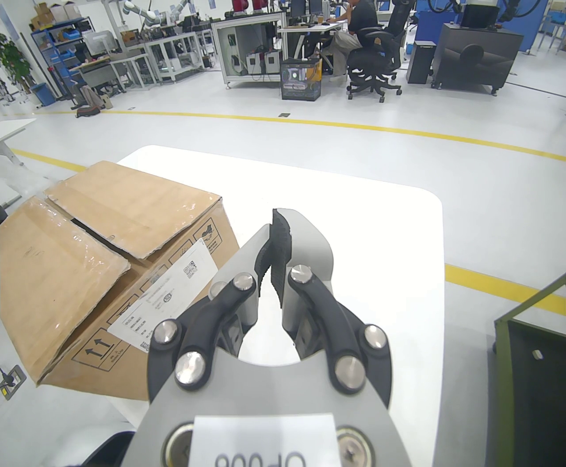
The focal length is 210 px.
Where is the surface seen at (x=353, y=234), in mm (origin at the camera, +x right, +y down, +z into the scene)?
(145, 25, 419)

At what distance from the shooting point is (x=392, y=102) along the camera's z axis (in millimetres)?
2380

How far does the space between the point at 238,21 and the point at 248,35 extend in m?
0.244

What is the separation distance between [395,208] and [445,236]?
940mm

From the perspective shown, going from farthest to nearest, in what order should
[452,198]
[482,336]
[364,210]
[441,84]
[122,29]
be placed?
1. [122,29]
2. [441,84]
3. [452,198]
4. [482,336]
5. [364,210]

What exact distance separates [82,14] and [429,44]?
21.500 ft

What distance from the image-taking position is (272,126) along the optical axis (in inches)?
86.89

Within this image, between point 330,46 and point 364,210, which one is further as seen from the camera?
point 330,46

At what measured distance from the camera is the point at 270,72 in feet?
9.560

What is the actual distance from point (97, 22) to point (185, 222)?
22.256ft

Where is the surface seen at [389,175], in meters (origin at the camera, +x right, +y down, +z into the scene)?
(0.788, -0.337, 1.518)

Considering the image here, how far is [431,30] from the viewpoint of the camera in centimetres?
277.9

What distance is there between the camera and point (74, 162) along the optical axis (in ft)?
7.023

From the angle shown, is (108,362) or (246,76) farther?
(246,76)

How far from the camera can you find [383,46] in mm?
2308

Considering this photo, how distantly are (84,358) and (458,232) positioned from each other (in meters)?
1.504

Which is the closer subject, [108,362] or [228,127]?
[108,362]

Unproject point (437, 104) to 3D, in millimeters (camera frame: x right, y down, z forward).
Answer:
(1760, -1305, 2258)

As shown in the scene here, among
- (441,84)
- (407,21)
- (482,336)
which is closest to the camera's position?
(482,336)

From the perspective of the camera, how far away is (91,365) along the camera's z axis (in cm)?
18.6

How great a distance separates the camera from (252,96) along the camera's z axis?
2913 millimetres

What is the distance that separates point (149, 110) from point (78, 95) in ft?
6.459

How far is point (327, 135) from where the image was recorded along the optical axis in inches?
77.70
